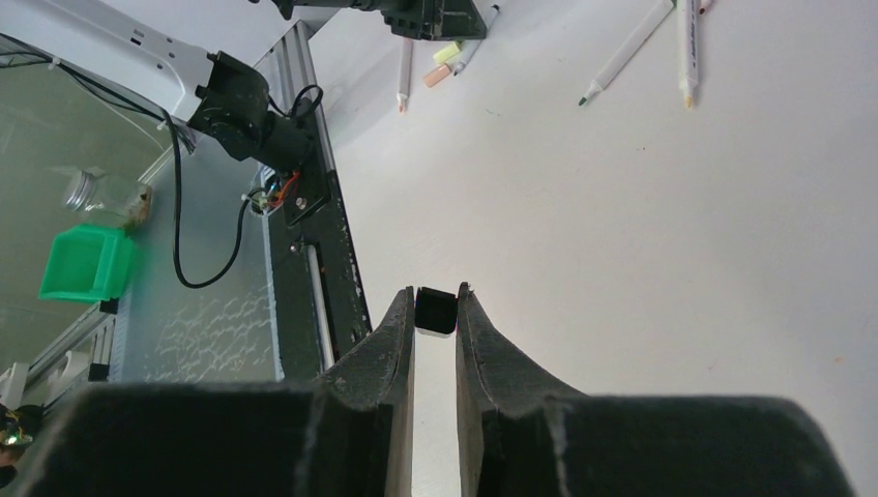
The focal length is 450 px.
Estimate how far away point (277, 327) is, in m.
0.490
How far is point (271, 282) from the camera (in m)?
0.525
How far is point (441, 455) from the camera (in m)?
0.336
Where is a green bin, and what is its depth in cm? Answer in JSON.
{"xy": [86, 269], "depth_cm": 80.9}
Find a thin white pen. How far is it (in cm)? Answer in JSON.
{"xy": [404, 88], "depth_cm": 50.8}
